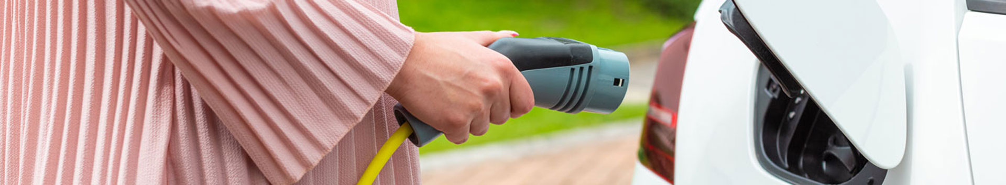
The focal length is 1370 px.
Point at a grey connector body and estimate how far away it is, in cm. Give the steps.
Pixel: (555, 77)
Opposite edges: (396, 110), (628, 63)
Size in pixels = √((628 − 396)² + (110 − 63)²) = 237 px
Physical size ≈ 20.5 cm
Depth = focal length × physical size ÷ size in pixels = 1370 × 20.5 ÷ 237 = 118.5 cm
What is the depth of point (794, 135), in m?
1.339
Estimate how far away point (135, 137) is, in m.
1.026
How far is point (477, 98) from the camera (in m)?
1.059
